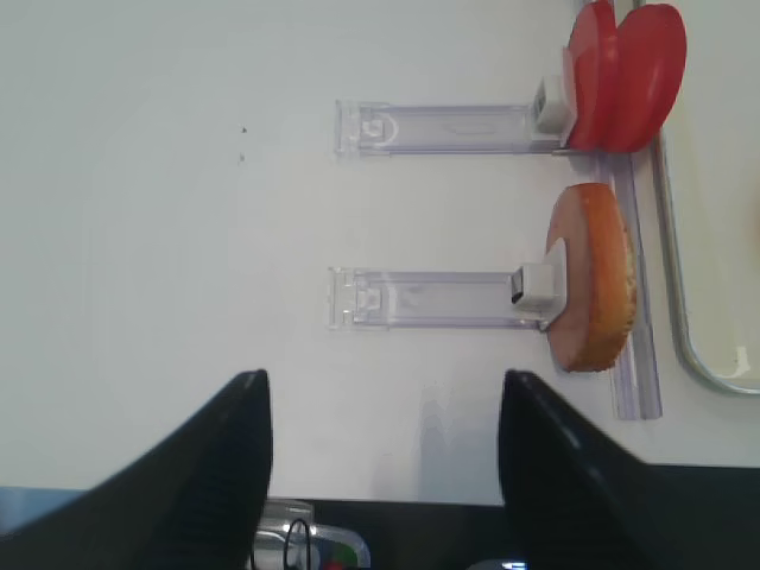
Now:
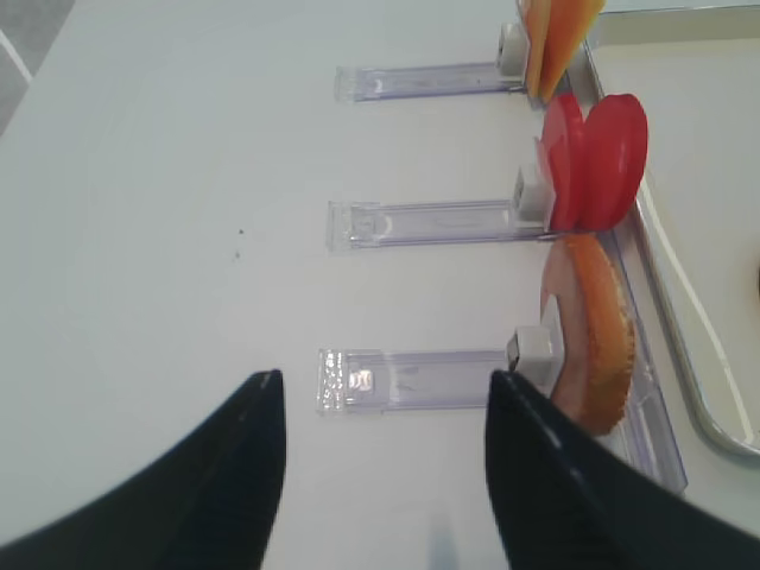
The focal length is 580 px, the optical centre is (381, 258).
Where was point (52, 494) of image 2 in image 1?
[87, 394]
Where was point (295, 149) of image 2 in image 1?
[297, 31]
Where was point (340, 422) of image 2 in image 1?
[347, 337]
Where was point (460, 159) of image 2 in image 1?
[477, 52]
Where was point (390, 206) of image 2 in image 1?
[400, 107]
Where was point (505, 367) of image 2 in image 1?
[507, 289]
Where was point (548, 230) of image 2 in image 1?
[564, 146]
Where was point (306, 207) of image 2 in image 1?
[312, 105]
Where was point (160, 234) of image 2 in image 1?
[160, 131]
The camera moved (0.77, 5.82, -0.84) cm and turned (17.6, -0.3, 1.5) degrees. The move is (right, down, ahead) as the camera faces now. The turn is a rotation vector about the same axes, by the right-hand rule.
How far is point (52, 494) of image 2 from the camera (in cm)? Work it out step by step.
Match in image 1: (87, 394)
Lens distortion: small
Corrected for the turn = (87, 394) rotated by (-17.6, 0.3, -1.5) degrees = (58, 612)
Disparity in y = 612 - 494 = 118 px
Pixels from centre = 612 - 258 = 354 px
Depth = (focal length * move down - pixels from centre * move ahead) / disparity = (580 * 5.82 - 354 * (-0.84)) / 118 = (3375.6 - (-297.36)) / 118 = 3672.96 / 118 = 31.1 cm
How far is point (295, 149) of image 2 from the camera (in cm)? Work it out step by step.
Match in image 1: (297, 31)
Lens distortion: small
Corrected for the turn = (297, 31) rotated by (-17.6, 0.3, -1.5) degrees = (302, 222)
Disparity in y = 222 - 149 = 73 px
Pixels from centre = 222 - 258 = -36 px
Depth = (focal length * move down - pixels from centre * move ahead) / disparity = (580 * 5.82 - (-36) * (-0.84)) / 73 = (3375.6 - 30.24) / 73 = 3345.36 / 73 = 45.8 cm
